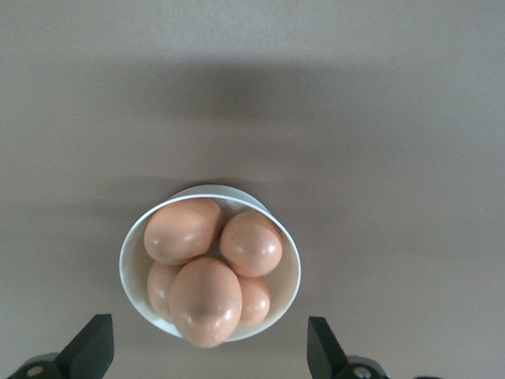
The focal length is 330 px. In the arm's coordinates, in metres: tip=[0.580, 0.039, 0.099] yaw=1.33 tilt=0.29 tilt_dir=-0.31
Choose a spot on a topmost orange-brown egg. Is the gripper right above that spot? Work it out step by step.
Topmost orange-brown egg: pixel (205, 301)
Spot straight below the gripper: (218, 281)
Error right in the picture ≈ -0.006 m
Error up in the picture ≈ -0.008 m
Picture right, in the arm's axes = (cos(yaw), sin(yaw)) = (cos(1.33), sin(1.33)) = (0.238, 0.971)
Picture up, in the arm's axes = (-sin(yaw), cos(yaw)) = (-0.971, 0.238)
Move = error right × picture right + error up × picture up = -0.006 × (0.238, 0.971) + (-0.008) × (-0.971, 0.238) = (0.006, -0.008) m
Target = tip + move = (0.580, 0.039) + (0.006, -0.008) = (0.586, 0.031) m
Distance to move = √(0.006² + (-0.008)²) = 0.010 m
Lined up (within 0.02 m)? 0.010 < 0.02, so yes
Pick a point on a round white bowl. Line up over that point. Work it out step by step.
Round white bowl: pixel (290, 283)
Spot straight below the gripper: (218, 281)
Error right in the picture ≈ 0.048 m
Error up in the picture ≈ -0.020 m
Picture right, in the arm's axes = (cos(yaw), sin(yaw)) = (cos(1.33), sin(1.33)) = (0.238, 0.971)
Picture up, in the arm's axes = (-sin(yaw), cos(yaw)) = (-0.971, 0.238)
Move = error right × picture right + error up × picture up = 0.048 × (0.238, 0.971) + (-0.020) × (-0.971, 0.238) = (0.031, 0.042) m
Target = tip + move = (0.580, 0.039) + (0.031, 0.042) = (0.611, 0.081) m
Distance to move = √(0.031² + 0.042²) = 0.052 m
Lined up before the move (within 0.02 m)? 0.052 ≥ 0.02, so no
